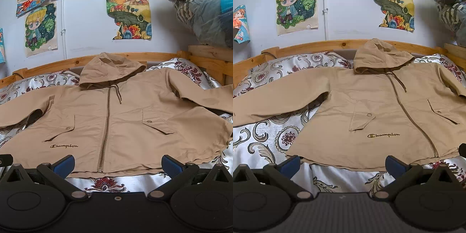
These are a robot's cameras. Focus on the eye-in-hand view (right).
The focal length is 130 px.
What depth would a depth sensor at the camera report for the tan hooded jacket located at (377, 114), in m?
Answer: 0.385 m or so.
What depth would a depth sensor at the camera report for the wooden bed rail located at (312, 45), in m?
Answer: 0.630 m or so.
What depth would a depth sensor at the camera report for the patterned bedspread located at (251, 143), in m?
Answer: 0.225 m or so.
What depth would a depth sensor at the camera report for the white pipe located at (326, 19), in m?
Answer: 0.606 m or so.
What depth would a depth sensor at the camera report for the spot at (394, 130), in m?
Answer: 0.313 m or so.
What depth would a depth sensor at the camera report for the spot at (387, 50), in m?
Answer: 0.648 m or so.
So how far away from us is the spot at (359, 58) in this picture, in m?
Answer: About 0.561 m.
